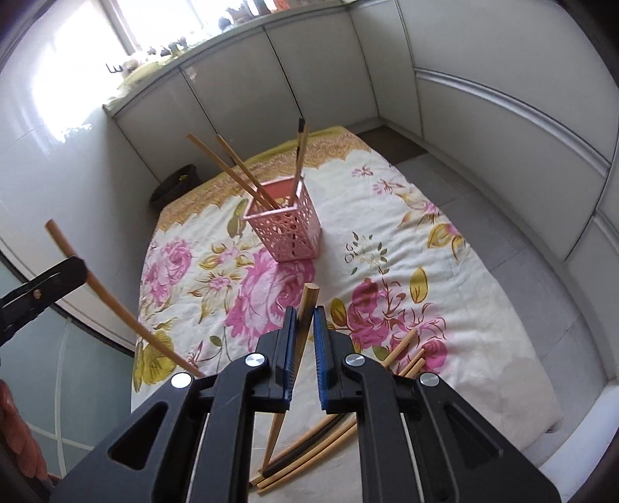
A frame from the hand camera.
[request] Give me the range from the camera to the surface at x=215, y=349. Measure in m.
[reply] The depth is 0.305 m.
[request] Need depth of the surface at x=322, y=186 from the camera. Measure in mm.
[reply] Its depth is about 450 mm.
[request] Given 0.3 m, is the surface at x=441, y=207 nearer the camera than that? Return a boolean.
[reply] False
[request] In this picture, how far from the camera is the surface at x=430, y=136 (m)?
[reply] 0.779 m.
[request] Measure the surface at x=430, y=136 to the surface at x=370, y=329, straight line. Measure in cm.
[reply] I get 88.3 cm.
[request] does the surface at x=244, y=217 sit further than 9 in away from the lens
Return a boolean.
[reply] True
